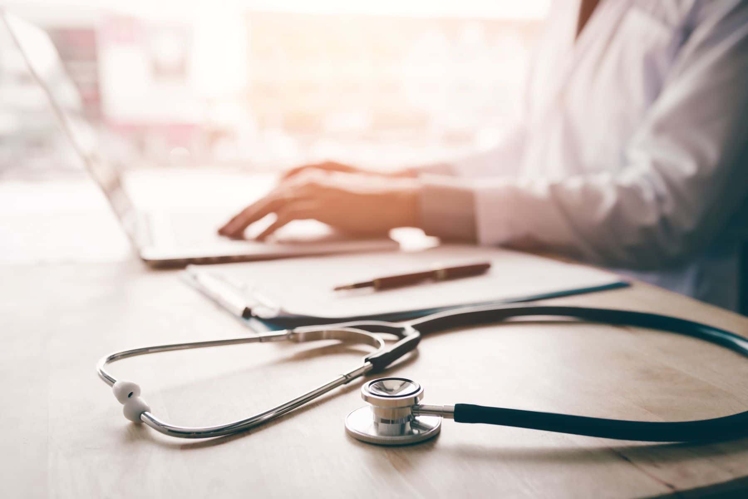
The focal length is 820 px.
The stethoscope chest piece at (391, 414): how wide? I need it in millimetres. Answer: Probably around 41 millimetres.
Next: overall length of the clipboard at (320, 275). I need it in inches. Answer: close to 12.1 inches
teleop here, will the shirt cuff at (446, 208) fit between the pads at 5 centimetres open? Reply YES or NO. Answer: NO
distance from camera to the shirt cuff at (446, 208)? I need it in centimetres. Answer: 77.2 centimetres from the camera.
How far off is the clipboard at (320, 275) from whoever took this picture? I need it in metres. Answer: 0.613 metres or so.
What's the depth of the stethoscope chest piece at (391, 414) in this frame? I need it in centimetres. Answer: Its depth is about 36.5 centimetres.
